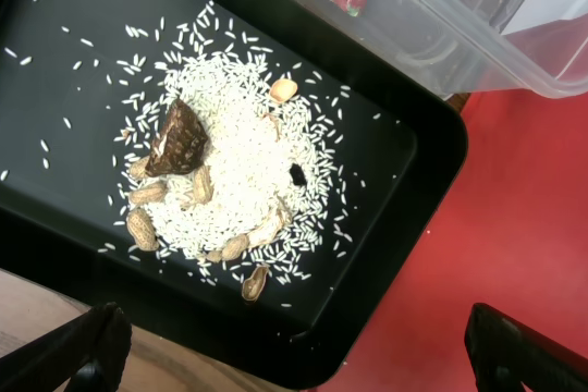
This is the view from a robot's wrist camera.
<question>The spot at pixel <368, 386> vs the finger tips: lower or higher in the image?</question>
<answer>Lower.</answer>
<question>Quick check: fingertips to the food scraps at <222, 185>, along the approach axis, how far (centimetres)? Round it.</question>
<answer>12 centimetres.</answer>
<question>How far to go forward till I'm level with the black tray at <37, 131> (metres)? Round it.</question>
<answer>0.13 metres.</answer>
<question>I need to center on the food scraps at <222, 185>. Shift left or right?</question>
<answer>Left.</answer>
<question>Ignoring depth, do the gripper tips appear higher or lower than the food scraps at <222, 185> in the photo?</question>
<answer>Lower.</answer>
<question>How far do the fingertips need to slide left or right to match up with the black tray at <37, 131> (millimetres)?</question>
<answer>Left by 149 millimetres.</answer>
